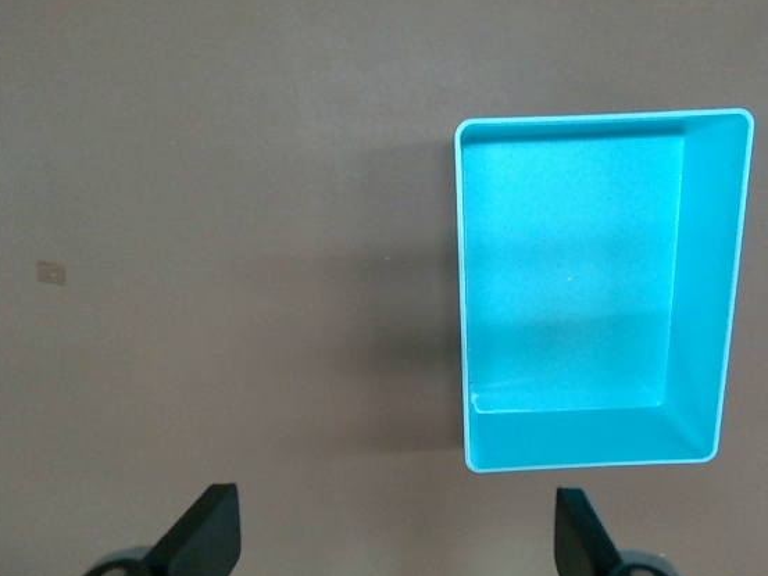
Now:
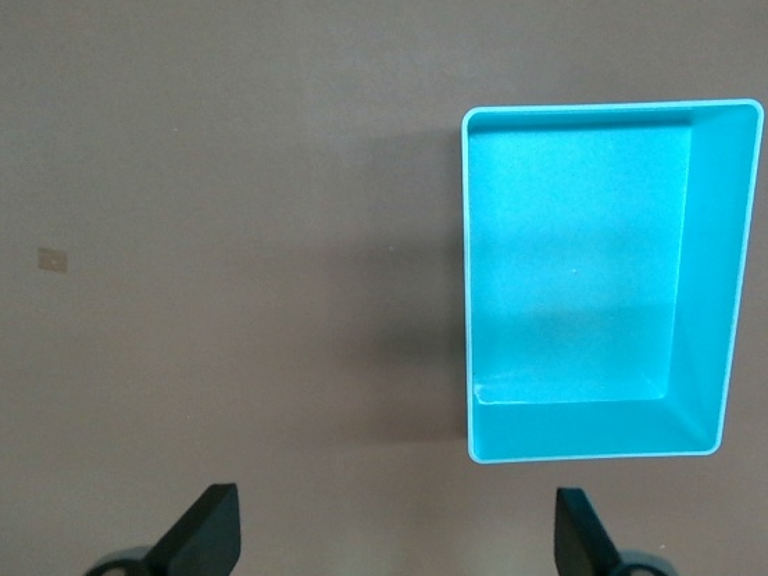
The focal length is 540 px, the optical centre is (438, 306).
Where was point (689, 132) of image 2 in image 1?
[681, 141]
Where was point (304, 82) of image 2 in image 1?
[300, 95]
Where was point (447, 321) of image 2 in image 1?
[444, 330]
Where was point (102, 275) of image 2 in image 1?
[100, 287]
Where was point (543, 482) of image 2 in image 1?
[540, 491]
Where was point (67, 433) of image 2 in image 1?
[65, 445]
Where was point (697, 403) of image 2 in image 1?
[694, 410]
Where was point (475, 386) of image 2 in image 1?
[472, 395]
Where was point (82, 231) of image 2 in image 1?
[81, 243]
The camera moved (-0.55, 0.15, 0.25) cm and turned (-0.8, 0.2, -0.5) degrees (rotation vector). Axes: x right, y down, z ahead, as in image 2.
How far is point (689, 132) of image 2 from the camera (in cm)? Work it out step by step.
Match in image 1: (681, 141)
Lens distortion: small
With the camera's turn undone = (681, 141) rotated by (0.8, -0.2, 0.5) degrees = (681, 135)
Disparity in x = 681 - 689 = -8 px, too small to triangulate
Depth by eye ≈ 52.0 cm
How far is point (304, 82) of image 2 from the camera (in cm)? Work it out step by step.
Match in image 1: (300, 95)
Lens distortion: small
With the camera's turn undone = (300, 95) rotated by (0.8, -0.2, 0.5) degrees = (299, 85)
Disparity in x = 299 - 304 = -5 px, too small to triangulate
Depth by eye ≈ 50.7 cm
